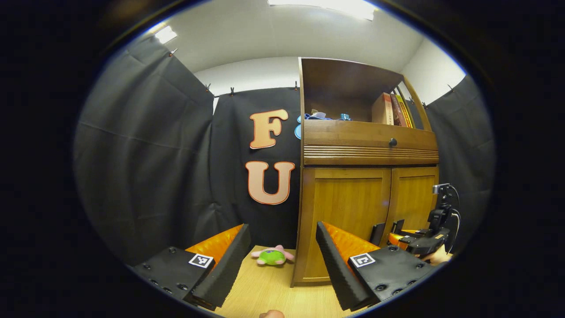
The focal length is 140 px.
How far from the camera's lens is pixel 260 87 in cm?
107.0

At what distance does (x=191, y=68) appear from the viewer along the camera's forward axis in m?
1.866

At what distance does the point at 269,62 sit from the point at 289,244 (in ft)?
9.084

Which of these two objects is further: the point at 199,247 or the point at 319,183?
the point at 319,183

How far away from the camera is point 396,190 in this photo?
317mm

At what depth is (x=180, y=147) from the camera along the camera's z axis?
2.183 ft

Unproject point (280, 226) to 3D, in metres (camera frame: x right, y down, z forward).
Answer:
(-0.012, 0.495, 0.838)

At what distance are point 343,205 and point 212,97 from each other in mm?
1292

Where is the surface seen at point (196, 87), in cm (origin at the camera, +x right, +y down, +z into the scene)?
(-66.3, -64.4, 80.1)

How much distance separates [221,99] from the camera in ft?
3.401

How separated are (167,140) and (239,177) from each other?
1.778 ft

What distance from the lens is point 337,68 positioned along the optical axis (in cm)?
53.5

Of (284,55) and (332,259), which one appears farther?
(284,55)

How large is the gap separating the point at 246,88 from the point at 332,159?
1147 mm

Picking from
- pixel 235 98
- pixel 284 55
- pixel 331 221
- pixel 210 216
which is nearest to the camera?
pixel 331 221

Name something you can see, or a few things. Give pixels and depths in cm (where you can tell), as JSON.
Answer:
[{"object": "plush toy", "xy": [272, 256], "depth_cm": 57.4}, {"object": "counter", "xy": [260, 291]}]

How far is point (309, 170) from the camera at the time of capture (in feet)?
1.170

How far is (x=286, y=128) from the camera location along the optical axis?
908 mm
